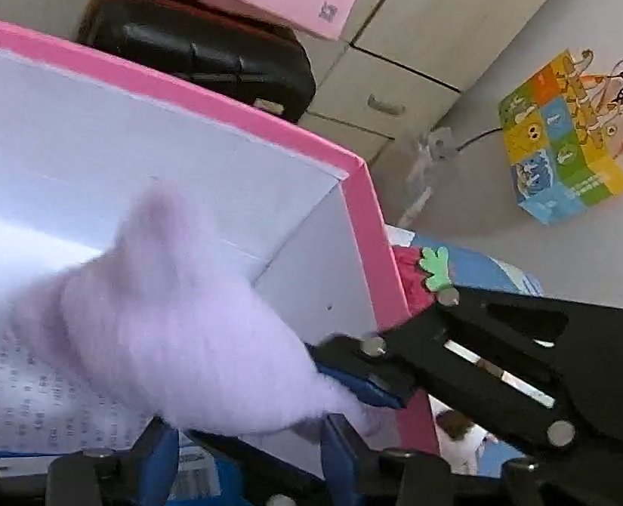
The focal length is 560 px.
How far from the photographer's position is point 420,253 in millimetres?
366

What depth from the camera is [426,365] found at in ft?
0.497

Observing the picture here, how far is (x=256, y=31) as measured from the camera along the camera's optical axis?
2.640ft

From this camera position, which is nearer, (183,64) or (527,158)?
(183,64)

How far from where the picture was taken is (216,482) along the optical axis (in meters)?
0.204

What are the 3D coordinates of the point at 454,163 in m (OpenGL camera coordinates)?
(0.332, 0.208, -1.262)

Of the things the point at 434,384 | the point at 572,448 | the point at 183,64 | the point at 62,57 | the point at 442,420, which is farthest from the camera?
the point at 183,64

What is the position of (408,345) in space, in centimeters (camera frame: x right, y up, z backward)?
(2.8, -2.6, -15.8)

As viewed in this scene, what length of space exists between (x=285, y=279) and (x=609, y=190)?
80.9 centimetres

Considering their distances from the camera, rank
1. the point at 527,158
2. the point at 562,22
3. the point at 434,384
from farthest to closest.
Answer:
1. the point at 562,22
2. the point at 527,158
3. the point at 434,384

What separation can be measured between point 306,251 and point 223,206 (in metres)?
0.043

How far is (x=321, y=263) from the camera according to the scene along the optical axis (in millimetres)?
247

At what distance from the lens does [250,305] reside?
159mm

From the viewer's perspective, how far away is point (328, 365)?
160mm

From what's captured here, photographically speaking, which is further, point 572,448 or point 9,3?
point 9,3

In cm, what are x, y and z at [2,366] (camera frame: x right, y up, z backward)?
(-12.6, -4.6, -20.3)

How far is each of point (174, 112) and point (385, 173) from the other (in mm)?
1145

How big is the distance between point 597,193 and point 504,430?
87.9 centimetres

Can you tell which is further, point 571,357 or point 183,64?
point 183,64

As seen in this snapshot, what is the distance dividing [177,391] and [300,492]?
0.042 meters

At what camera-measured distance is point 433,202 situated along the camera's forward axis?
129.9 cm

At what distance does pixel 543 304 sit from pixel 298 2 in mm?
731

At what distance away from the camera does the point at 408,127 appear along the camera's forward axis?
1.299 m
